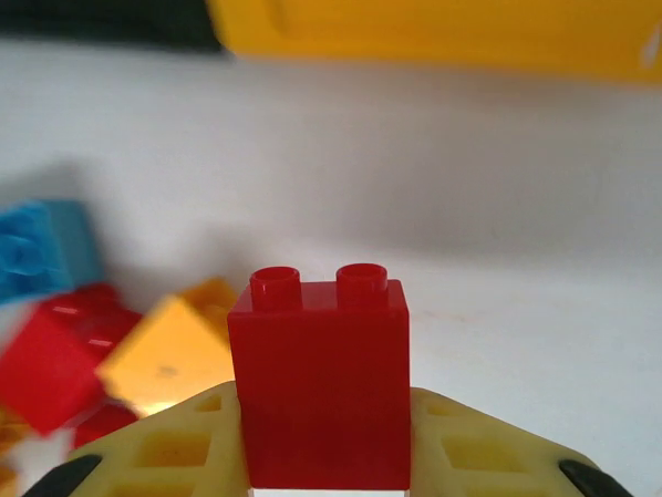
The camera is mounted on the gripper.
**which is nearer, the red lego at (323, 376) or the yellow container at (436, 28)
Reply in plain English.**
The red lego, by the look of it.

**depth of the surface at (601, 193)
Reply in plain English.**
13.7 cm from the camera.

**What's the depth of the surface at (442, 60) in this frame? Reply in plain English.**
11.4 cm, roughly.

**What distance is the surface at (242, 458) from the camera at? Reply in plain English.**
Its depth is about 6.3 cm.

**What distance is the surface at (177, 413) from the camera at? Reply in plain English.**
It's roughly 7.6 cm from the lens.

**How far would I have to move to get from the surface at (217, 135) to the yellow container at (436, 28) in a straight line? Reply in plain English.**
It comes to 8.1 cm.

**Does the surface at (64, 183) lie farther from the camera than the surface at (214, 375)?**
Yes.

